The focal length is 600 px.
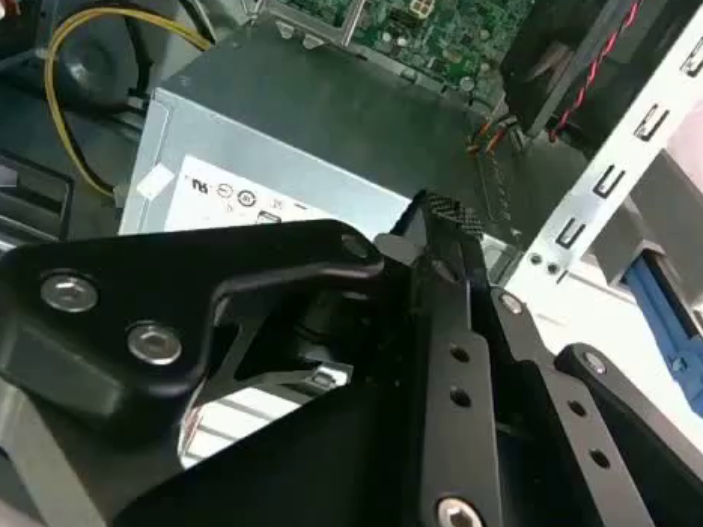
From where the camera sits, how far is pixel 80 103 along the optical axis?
0.367m

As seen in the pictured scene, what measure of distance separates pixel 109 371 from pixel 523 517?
54 mm

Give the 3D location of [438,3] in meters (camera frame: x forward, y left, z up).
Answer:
(0.307, -0.046, 0.135)

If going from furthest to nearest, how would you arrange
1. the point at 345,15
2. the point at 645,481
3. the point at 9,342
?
the point at 345,15 → the point at 645,481 → the point at 9,342

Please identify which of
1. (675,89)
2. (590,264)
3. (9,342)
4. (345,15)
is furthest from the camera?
(590,264)

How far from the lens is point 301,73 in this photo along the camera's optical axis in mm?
271

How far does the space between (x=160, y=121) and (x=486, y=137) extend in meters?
0.148

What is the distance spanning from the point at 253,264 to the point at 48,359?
0.035m

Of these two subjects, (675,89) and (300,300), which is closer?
(300,300)

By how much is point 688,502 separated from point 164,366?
80 mm

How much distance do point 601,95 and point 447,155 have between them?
0.286 feet

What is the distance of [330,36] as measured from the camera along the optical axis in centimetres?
30.0

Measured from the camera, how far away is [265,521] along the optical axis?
0.063m

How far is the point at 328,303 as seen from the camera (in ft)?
0.356

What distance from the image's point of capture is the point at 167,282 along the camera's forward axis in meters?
0.086

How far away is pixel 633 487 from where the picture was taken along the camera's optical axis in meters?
0.077

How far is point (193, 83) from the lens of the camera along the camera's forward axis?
8.54 inches

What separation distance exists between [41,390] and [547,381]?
7.2cm

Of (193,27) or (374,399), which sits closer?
(374,399)

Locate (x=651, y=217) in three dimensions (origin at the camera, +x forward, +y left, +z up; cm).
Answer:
(30.8, -16.1, 2.5)

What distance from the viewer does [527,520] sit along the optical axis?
75mm

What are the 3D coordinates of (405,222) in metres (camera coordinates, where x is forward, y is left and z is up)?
(0.161, -0.015, 0.011)

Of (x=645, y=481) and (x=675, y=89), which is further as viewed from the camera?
(x=675, y=89)
